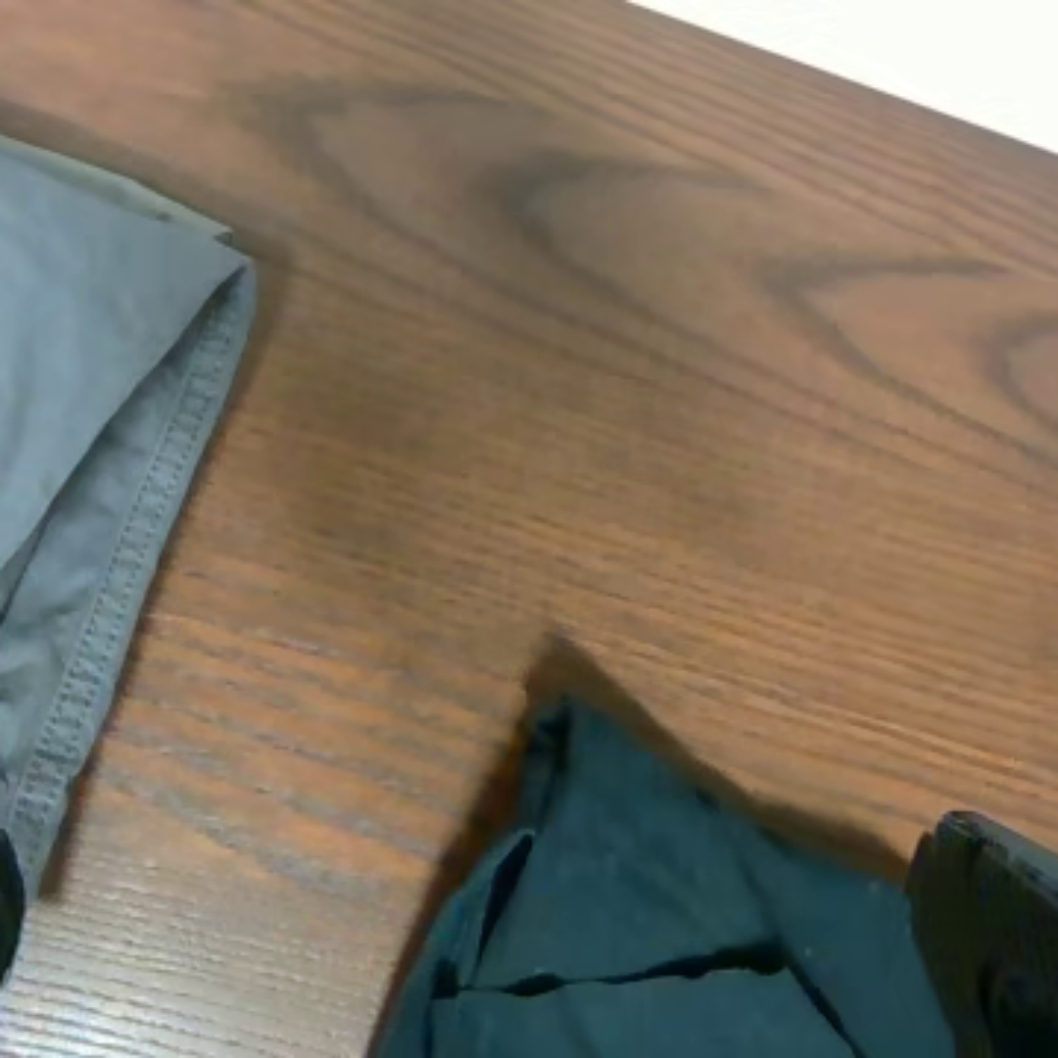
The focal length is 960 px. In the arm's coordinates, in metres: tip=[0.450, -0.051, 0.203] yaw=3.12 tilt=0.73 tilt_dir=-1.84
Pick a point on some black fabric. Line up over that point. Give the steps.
Black fabric: at (642, 936)
Spot straight below the gripper: (319, 800)
Error right in the picture ~ 0.102 m
Error up in the picture ~ -0.042 m
Picture right, in the arm's axes = (cos(yaw), sin(yaw)) = (cos(3.12), sin(3.12)) = (-1.000, 0.022)
Picture up, in the arm's axes = (-sin(yaw), cos(yaw)) = (-0.022, -1.000)
Move = error right * picture right + error up * picture up = 0.102 * (-1.000, 0.022) + (-0.042) * (-0.022, -1.000) = (-0.101, 0.044) m
New position = tip + move = (0.450, -0.051) + (-0.101, 0.044) = (0.349, -0.007) m
Length of the move = sqrt((-0.101)**2 + 0.044**2) = 0.110 m
Already lined up (within 0.02 m)? 0.110 >= 0.02, so no
